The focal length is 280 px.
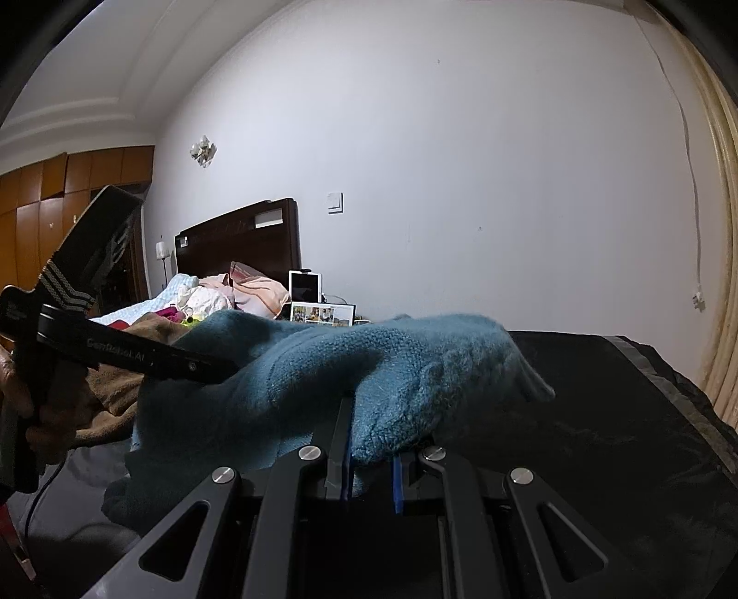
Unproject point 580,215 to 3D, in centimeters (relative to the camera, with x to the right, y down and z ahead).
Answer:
(69.0, -36.9, 71.9)

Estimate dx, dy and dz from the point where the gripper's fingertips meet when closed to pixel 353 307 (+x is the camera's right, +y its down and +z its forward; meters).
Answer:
(-0.075, -0.100, 0.872)

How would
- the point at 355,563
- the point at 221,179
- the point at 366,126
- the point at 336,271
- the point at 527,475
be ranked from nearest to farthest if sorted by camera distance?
1. the point at 527,475
2. the point at 355,563
3. the point at 366,126
4. the point at 336,271
5. the point at 221,179

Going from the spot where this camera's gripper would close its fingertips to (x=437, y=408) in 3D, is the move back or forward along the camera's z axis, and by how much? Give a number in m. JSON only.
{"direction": "back", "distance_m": 0.042}

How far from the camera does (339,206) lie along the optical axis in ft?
3.926

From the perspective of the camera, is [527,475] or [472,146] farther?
[472,146]

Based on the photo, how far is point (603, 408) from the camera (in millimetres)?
270

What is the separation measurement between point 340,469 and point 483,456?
22.5cm

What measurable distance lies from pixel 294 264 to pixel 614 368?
1382 mm

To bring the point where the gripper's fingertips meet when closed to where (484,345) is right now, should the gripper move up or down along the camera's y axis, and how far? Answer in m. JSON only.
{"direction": "up", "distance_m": 0.028}

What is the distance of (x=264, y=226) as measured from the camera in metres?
1.438

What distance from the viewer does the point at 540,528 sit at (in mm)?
45

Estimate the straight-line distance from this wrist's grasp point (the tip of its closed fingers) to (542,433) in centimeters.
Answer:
23.9

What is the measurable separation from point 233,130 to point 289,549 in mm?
2191

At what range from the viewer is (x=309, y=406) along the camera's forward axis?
0.104 meters

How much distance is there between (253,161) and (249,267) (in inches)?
26.53

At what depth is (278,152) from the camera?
129.0 cm

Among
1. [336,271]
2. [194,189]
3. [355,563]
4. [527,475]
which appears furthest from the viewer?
[194,189]

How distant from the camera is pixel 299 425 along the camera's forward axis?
4.08 inches

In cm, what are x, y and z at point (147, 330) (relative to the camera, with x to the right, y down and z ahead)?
(-47.0, 0.9, 45.1)

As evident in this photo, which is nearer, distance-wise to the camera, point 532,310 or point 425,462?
point 425,462

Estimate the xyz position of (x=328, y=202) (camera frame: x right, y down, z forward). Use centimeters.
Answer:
(-21.3, -56.9, 122.1)

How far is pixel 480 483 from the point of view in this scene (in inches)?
2.64

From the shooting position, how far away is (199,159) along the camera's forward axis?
168.1cm

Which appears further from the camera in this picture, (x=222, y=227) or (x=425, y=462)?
(x=222, y=227)

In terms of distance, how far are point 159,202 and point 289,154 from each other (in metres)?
2.325

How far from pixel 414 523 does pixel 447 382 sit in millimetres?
159
